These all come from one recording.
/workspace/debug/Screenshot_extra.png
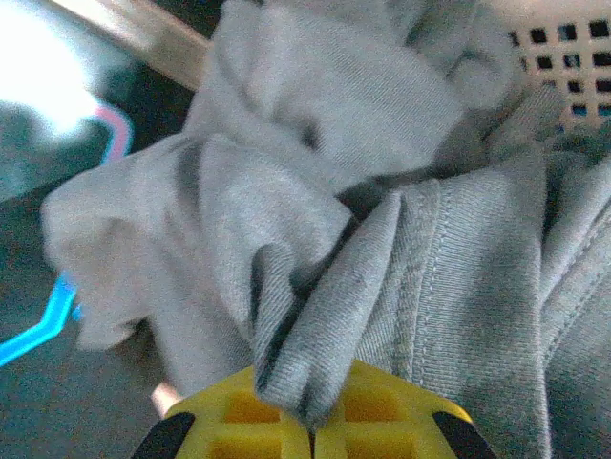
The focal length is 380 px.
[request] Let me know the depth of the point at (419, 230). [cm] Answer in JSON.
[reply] {"result_cm": 11.0}
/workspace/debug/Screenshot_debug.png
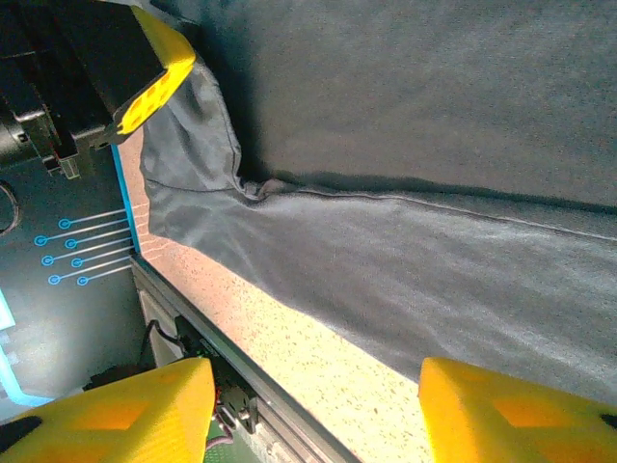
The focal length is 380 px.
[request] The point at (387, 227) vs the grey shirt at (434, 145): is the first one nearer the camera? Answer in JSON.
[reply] {"result": false}
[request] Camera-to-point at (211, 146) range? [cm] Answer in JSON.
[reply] {"result_cm": 30.2}
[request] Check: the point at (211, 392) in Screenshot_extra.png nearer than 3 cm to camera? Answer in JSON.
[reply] {"result": false}
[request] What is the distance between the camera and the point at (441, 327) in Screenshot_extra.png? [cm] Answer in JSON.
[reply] {"result_cm": 10.2}
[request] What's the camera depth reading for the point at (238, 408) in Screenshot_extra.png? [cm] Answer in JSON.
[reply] {"result_cm": 7.1}
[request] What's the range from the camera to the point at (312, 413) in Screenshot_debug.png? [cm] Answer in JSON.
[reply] {"result_cm": 33.7}
